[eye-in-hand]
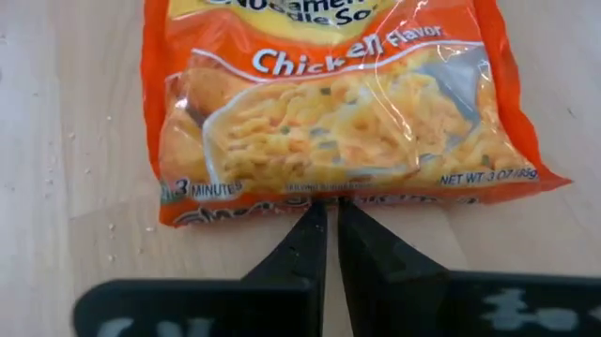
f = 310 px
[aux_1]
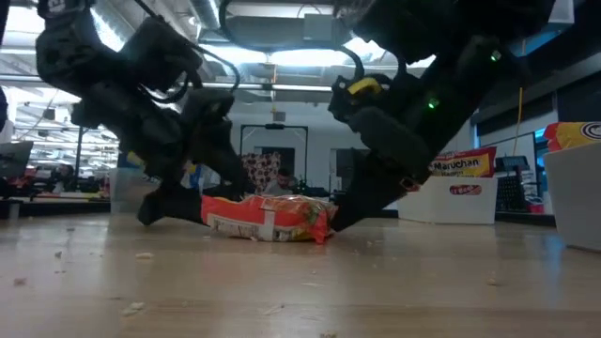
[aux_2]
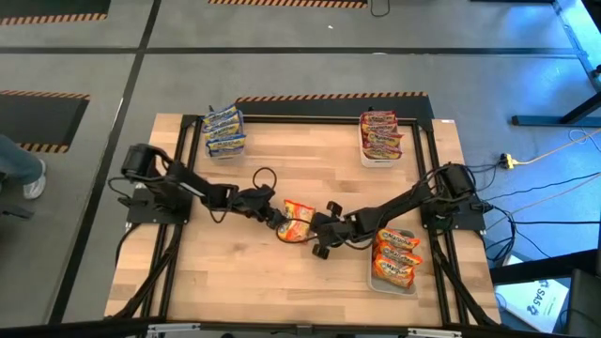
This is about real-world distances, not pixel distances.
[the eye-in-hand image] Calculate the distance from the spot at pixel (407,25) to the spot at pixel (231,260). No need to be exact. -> 4 inches
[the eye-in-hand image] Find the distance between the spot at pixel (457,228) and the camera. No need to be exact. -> 4 inches
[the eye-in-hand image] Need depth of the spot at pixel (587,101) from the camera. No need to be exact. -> 5 inches
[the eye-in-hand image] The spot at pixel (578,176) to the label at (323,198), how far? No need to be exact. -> 4 inches
